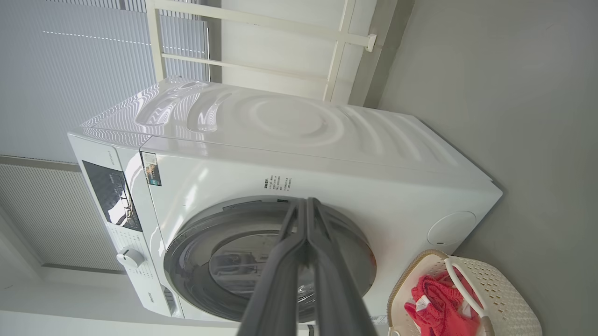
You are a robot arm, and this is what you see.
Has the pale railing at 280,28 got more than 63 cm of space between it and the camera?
Yes

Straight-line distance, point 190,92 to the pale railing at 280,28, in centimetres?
59.6 cm

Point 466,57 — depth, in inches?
23.1 in

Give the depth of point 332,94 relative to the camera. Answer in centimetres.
119.9 cm

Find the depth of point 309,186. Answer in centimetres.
41.0 cm

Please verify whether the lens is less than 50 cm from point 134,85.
No

